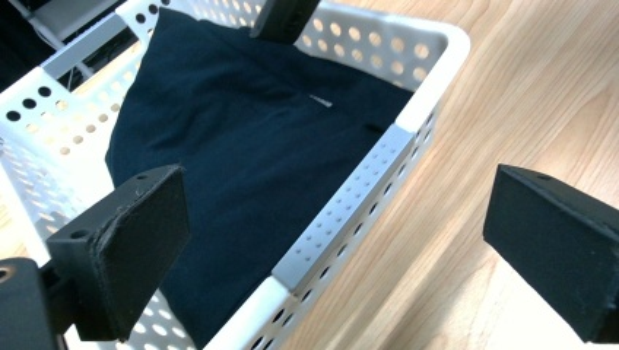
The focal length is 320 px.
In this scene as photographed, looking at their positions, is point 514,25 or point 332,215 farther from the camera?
point 514,25

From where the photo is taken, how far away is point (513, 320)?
0.156 meters

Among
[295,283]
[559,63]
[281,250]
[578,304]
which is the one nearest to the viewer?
[578,304]

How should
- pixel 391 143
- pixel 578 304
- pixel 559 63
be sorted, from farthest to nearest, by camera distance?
pixel 559 63 > pixel 391 143 > pixel 578 304

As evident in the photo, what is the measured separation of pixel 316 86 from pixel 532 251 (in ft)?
0.564

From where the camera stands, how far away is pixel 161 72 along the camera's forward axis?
0.236 metres

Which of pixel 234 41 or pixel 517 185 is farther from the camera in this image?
pixel 234 41

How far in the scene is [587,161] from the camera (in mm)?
187

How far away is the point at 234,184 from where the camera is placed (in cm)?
17.2

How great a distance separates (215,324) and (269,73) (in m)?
0.162

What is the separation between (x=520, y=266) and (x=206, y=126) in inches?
7.79

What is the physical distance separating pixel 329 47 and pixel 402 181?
0.345 ft

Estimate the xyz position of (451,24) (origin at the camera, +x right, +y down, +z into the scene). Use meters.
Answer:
(0.127, -0.135, 0.281)

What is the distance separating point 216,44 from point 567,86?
0.246m

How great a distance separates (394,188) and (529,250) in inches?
4.79

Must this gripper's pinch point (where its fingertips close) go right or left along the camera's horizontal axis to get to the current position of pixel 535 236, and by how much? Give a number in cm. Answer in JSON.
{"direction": "right", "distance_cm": 4.3}

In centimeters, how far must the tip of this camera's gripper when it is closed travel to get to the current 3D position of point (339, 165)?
4.7

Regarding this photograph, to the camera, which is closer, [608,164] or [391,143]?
[391,143]

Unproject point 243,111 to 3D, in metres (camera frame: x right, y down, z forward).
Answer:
(-0.047, -0.045, 0.223)

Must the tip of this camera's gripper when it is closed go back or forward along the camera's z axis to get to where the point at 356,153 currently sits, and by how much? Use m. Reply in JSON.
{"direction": "forward", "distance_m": 0.046}

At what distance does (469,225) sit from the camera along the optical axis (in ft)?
0.606

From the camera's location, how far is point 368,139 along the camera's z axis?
0.530 feet

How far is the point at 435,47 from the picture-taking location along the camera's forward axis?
164mm

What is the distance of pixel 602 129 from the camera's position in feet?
0.640

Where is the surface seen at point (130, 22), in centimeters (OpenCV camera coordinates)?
(-16.7, -14.2, 29.2)

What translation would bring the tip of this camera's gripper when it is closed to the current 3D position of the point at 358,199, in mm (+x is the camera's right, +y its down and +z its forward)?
(9, 2, 7)

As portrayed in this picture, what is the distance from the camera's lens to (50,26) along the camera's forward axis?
1537 mm
